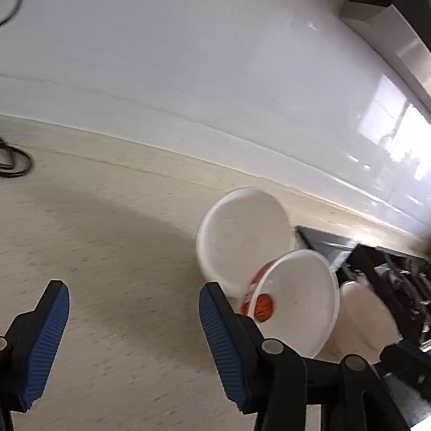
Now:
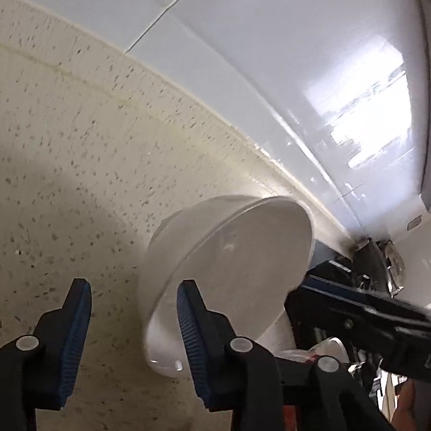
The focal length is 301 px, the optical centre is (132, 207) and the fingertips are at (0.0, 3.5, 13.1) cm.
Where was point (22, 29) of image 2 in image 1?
[117, 152]
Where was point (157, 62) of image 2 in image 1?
[197, 152]
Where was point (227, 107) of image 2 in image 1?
[259, 168]
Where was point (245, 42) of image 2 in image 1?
[264, 130]
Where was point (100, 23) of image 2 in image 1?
[157, 138]
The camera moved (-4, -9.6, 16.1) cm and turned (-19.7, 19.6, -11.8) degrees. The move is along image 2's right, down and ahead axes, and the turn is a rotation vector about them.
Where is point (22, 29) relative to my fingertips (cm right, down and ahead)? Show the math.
Same point in image 1: (117, 152)
Lens distortion: too large to triangulate
Estimated depth ≈ 18.7 cm
Right of the camera ≈ -8.3 cm
Down from the camera ≈ -13.5 cm
From the fingertips = (right, down, depth) - fingertips = (-8.3, -13.5, 18.7) - (0.0, 3.5, 13.1) = (-8.3, -17.0, 5.6) cm
Between the fingers? no
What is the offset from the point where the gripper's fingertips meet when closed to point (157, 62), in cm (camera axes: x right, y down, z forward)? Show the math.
Same point in image 1: (197, 152)
Lens distortion: significant, but it mostly cancels in the depth
Corrected for the turn = (197, 152) rotated by (19.7, -19.6, 11.8) degrees = (117, 41)
Parallax in x = 117 - 157 = -40 px
Pixels from centre = 117 - 132 = -15 px
Depth = (focal length * move right - pixels from centre * move ahead) / parallax = (301 * (-4) - (-15) * 16.1) / (-40) = (-1204 - (-241.5)) / (-40) = -962.5 / (-40) = 24.1 cm
Right of the camera ≈ 2.1 cm
Down from the camera ≈ -12.7 cm
From the fingertips = (right, down, depth) - fingertips = (2.1, -12.7, 24.1) - (0.0, 3.5, 13.1) = (2.1, -16.2, 11.0) cm
Between the fingers? no
